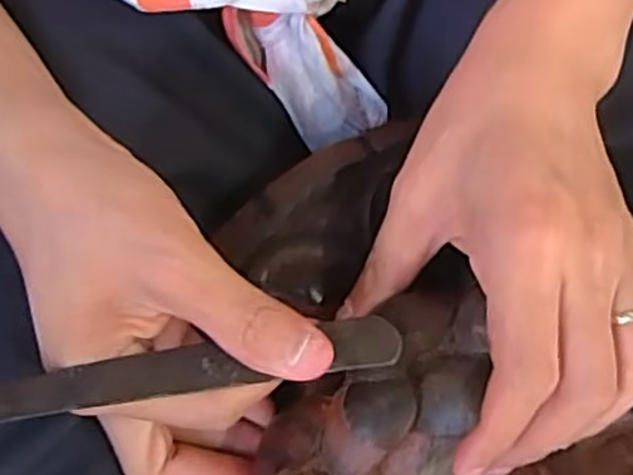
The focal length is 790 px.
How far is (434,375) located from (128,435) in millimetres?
104

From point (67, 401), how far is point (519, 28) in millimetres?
185

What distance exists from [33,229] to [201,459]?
10.3 cm

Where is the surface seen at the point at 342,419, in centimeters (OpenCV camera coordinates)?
(0.8, 5.8, 25.0)

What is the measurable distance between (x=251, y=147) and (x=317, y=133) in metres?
0.031

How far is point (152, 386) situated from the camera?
23.0cm

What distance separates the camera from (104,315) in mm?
229

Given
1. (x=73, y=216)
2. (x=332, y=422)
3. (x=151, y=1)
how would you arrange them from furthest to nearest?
(x=151, y=1), (x=332, y=422), (x=73, y=216)

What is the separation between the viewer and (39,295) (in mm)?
232

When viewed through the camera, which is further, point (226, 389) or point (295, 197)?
point (295, 197)

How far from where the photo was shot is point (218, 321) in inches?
9.11

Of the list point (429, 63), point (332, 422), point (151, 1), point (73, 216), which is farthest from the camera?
point (429, 63)

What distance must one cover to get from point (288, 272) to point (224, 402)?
0.078 metres

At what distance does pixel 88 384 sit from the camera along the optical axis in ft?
0.742

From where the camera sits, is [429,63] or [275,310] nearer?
[275,310]

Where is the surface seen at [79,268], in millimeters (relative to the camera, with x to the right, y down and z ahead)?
(-68, 9, 225)

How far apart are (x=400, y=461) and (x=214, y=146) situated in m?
0.149

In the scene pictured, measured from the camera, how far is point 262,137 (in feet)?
1.162

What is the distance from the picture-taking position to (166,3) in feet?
0.961

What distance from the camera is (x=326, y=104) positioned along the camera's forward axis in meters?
0.349

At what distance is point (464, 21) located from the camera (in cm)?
36.5

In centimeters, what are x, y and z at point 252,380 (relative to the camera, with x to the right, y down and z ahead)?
(-1.9, 4.3, 23.7)

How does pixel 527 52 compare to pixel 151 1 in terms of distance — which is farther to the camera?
pixel 151 1
